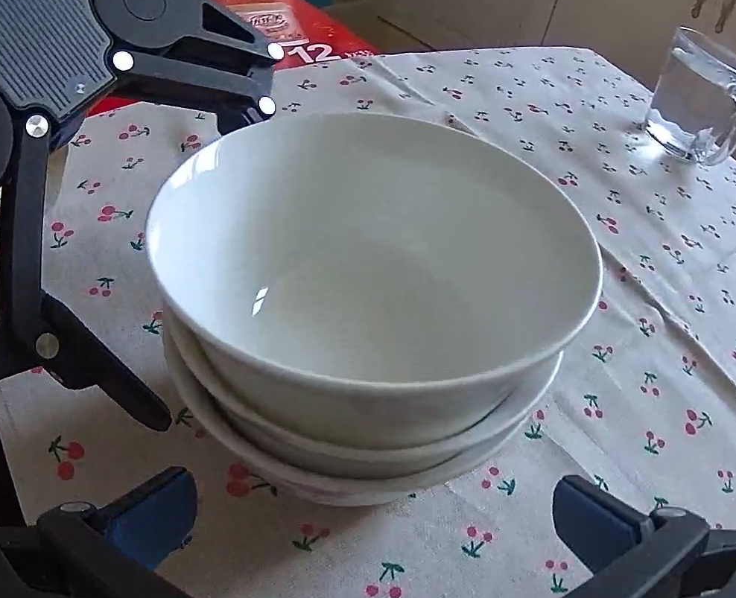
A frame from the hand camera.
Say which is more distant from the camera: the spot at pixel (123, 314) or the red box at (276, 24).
The red box at (276, 24)
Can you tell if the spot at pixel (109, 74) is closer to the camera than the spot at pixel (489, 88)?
Yes
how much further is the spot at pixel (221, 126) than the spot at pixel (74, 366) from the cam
5.7 cm
